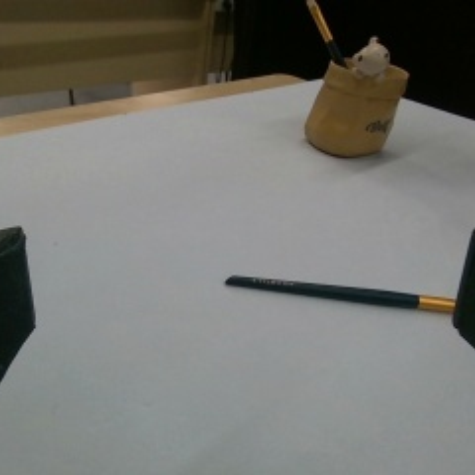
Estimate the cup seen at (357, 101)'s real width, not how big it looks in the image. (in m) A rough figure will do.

0.07

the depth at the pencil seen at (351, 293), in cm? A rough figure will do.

24

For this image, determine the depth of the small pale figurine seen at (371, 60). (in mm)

360

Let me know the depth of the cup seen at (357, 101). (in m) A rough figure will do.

0.39

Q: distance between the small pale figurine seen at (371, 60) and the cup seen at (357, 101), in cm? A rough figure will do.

4

